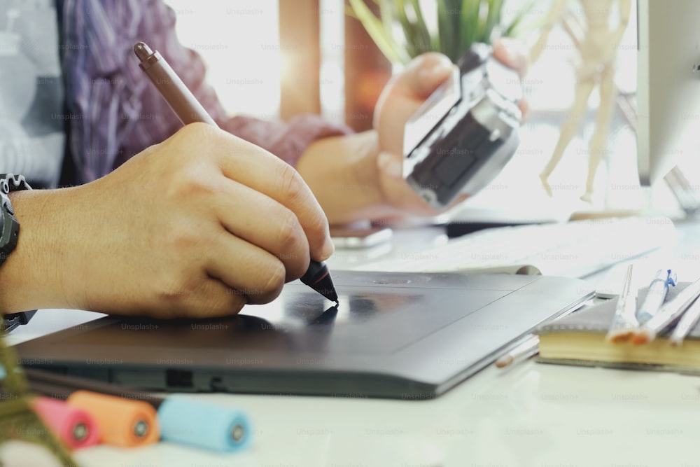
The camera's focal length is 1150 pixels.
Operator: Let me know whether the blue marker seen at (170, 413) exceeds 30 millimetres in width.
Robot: no
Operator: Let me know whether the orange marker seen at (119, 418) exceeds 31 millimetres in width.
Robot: no
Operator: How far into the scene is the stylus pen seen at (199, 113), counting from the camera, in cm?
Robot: It's 59.3 centimetres away.
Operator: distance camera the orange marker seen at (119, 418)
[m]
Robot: 0.405 metres, roughly.
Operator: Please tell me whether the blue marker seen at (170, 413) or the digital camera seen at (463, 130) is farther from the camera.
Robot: That would be the digital camera.
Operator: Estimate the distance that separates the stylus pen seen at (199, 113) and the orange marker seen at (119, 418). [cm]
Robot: About 22.7 centimetres.
